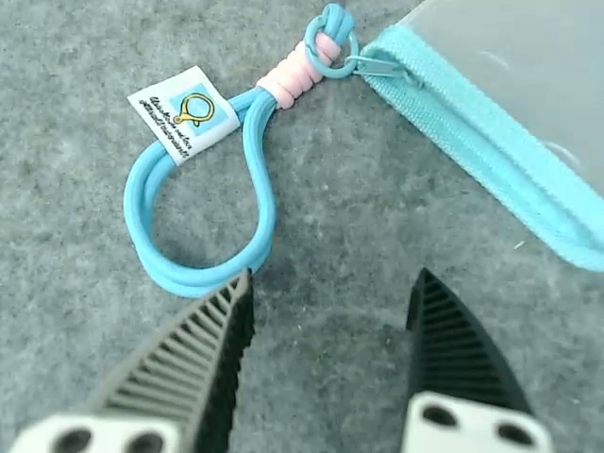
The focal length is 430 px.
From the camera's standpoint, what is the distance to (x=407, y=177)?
159 millimetres

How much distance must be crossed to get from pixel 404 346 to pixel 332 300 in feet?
0.095

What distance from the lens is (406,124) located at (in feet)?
0.537

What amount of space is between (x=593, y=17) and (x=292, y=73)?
12.0 cm

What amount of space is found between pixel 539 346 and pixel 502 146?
0.069 m

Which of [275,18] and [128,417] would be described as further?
[275,18]

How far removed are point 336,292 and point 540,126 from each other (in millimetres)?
97

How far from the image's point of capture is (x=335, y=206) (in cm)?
15.8

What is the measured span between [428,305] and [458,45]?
11.0 cm

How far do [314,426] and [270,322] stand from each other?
3.7 cm

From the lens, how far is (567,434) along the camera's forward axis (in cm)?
13.7

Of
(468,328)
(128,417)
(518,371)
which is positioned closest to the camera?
(128,417)

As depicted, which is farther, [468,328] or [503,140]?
[503,140]

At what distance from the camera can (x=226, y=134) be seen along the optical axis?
6.51 inches

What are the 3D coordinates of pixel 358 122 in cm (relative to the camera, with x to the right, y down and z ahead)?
(2.2, -4.2, 16.5)

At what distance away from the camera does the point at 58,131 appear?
0.171 metres

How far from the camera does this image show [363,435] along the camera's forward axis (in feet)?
0.465

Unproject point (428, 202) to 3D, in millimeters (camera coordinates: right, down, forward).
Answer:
(47, -10, 156)

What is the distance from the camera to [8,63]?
0.178 meters

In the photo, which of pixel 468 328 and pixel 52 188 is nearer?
pixel 468 328

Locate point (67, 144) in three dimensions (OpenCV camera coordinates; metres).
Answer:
(-0.093, -0.034, 0.170)

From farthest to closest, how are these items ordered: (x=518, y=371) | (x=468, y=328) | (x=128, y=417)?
(x=518, y=371) → (x=468, y=328) → (x=128, y=417)

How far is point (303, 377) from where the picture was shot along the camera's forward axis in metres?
0.147
